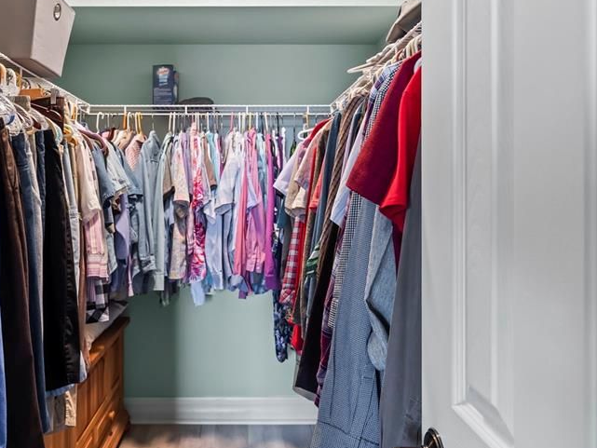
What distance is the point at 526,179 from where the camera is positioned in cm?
55

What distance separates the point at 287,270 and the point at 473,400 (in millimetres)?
1555

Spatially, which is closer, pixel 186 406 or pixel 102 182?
pixel 102 182

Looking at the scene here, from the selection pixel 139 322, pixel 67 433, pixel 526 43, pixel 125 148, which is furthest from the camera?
pixel 139 322

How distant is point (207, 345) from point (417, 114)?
2.54m

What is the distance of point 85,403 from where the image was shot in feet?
7.66

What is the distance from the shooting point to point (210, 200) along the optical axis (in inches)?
105

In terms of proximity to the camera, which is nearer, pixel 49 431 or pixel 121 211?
pixel 49 431

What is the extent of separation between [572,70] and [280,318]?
216 cm

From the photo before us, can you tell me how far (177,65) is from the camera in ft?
10.3

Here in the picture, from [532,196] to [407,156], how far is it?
47 cm

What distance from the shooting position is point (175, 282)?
2876 mm

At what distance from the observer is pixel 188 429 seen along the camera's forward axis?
3146mm

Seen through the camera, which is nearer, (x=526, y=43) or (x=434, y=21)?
(x=526, y=43)

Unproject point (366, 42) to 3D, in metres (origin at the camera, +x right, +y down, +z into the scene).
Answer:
(0.37, -0.99, 3.16)

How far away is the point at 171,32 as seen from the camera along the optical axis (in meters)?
2.88

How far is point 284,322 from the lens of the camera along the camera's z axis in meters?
2.53

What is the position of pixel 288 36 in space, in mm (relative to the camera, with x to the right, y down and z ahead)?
(-58, -993, 3014)

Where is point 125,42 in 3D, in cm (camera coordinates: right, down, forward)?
(-96, -100, 305)

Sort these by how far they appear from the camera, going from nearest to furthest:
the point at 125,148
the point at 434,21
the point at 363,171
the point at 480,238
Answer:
the point at 480,238
the point at 434,21
the point at 363,171
the point at 125,148

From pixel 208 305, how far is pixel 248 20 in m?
1.57

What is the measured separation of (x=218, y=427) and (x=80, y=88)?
2042mm

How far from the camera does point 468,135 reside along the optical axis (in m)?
0.70
